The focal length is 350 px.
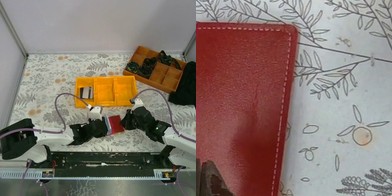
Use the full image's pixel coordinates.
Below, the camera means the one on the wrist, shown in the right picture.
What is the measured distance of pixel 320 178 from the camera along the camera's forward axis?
7.65 inches

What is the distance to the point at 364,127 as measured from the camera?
0.19 m

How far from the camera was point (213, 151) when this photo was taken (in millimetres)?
203

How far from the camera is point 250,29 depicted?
0.653 ft

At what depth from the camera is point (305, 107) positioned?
19.7cm

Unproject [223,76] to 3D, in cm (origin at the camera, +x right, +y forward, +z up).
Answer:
(-4.1, 20.1, 1.2)

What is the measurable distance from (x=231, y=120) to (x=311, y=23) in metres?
0.07

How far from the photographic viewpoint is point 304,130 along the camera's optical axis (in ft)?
0.65

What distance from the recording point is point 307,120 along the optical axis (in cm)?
19.6

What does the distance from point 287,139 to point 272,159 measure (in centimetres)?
1.4

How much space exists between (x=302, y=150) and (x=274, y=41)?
0.201 feet

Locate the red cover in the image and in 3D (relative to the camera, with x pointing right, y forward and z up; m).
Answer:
[246,97], at (-0.027, 0.199, 0.001)

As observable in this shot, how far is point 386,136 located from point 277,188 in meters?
0.06

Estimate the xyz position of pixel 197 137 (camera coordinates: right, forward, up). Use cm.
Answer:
(-5.8, 20.5, -2.4)

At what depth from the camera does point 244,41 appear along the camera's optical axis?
19.9 centimetres
